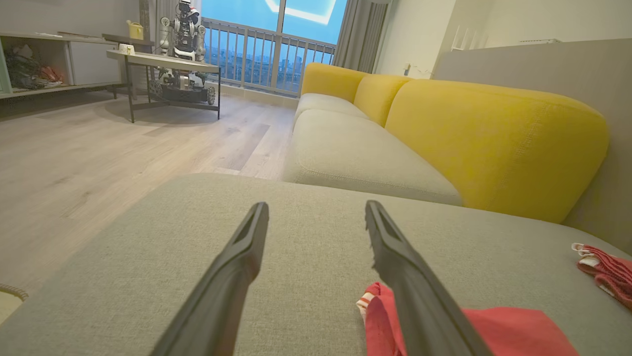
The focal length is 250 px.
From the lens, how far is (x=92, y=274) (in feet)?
0.80

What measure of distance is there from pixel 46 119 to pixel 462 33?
2.91 m

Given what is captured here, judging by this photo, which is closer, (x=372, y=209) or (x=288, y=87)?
(x=372, y=209)

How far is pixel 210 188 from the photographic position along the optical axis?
44.3 centimetres

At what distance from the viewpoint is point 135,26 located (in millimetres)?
2470

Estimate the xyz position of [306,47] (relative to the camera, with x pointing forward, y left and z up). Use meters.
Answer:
(3.793, 0.141, 1.993)

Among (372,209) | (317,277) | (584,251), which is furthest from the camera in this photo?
(584,251)

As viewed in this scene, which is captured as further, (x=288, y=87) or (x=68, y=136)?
(x=288, y=87)

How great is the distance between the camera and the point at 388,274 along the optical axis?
7.9 centimetres

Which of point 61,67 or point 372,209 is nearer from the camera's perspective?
point 372,209

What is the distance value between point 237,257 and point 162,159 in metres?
1.51

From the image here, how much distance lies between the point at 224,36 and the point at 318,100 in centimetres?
249.4

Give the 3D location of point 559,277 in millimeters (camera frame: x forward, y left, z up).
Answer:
(359, -379, -154)

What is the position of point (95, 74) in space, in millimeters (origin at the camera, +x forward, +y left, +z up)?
(2020, 1861, 876)

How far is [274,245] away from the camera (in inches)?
12.54

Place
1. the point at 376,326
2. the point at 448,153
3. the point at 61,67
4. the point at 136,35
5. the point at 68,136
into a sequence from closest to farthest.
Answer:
the point at 376,326, the point at 448,153, the point at 68,136, the point at 61,67, the point at 136,35

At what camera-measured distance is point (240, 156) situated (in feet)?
5.30

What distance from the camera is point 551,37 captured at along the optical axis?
1190 millimetres

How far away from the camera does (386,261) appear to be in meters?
0.08

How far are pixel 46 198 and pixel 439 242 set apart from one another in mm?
1292

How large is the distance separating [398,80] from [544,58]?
0.87 metres

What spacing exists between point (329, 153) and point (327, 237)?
475mm

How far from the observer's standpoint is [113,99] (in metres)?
2.27
